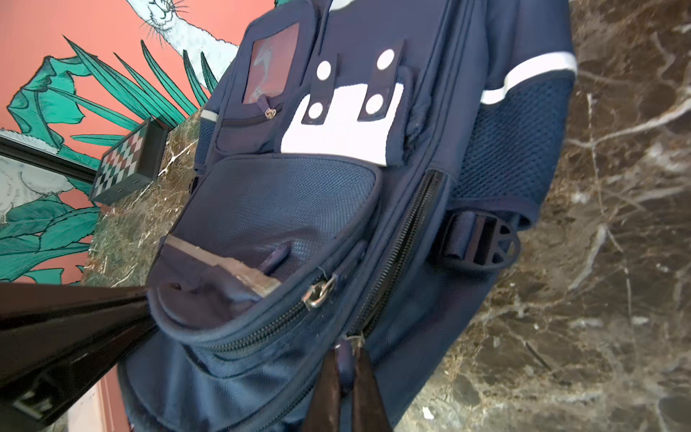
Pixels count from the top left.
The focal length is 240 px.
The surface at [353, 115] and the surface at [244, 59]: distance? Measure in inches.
6.8
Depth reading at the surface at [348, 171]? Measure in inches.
5.7
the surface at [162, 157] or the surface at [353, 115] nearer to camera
surface at [353, 115]
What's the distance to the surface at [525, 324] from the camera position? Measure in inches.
6.1
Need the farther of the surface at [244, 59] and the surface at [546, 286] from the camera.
surface at [244, 59]
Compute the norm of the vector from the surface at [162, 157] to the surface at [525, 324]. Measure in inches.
25.4
